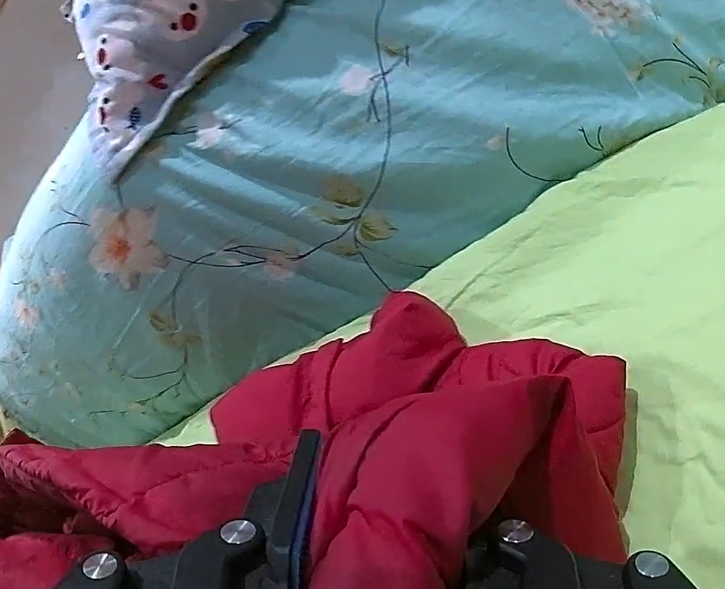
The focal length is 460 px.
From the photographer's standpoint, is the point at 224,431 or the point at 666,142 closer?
the point at 666,142

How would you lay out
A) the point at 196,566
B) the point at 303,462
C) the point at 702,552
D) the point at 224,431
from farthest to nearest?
the point at 224,431, the point at 702,552, the point at 303,462, the point at 196,566

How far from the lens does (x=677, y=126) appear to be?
0.33 metres

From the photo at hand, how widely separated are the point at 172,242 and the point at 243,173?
11.0 centimetres

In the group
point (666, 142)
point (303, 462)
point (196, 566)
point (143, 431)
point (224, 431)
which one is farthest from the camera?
point (143, 431)

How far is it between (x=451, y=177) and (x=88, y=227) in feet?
1.28

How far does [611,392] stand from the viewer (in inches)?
8.68

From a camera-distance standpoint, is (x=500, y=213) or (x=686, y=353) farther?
(x=500, y=213)

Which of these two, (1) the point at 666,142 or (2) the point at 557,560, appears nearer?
(2) the point at 557,560

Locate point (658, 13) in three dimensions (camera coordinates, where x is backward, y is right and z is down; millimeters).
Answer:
(-299, 266, -262)

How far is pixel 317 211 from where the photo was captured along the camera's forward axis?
1.417 feet

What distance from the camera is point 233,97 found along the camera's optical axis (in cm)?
40.3

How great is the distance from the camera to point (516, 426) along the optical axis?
10.3cm

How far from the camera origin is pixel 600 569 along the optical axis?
0.07 m

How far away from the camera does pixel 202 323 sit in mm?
504

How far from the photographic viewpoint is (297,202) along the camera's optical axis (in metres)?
0.43

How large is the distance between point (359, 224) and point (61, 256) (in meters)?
0.37

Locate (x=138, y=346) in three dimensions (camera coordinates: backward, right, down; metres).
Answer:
(-0.528, -0.279, 0.062)

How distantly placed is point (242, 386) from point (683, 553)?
0.40 meters

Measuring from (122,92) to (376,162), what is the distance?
0.880 ft

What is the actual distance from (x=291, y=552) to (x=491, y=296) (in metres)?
0.34

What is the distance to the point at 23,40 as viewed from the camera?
52.9 centimetres

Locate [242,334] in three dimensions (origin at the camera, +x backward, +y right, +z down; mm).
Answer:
(-513, -136, 45)
